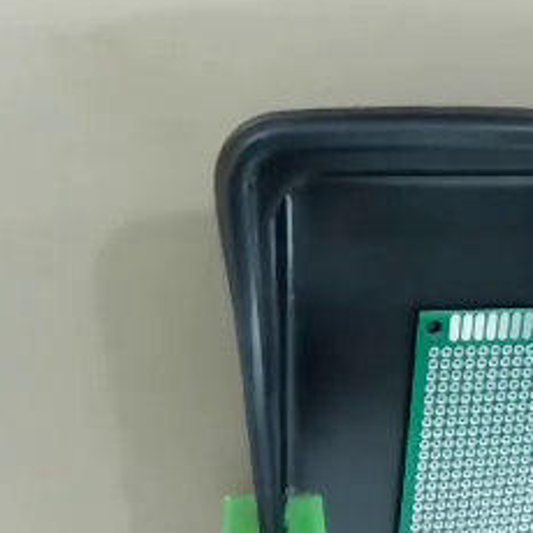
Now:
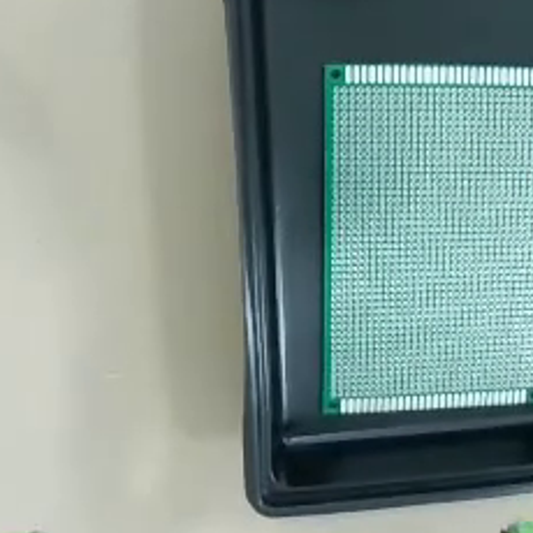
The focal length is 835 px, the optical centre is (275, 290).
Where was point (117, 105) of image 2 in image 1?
out of view
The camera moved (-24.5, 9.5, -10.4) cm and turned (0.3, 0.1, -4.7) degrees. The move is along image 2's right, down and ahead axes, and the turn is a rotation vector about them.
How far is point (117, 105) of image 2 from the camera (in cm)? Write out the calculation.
Same point in image 1: out of view, so can't triangulate
Depth by eye ~ 25.1 cm
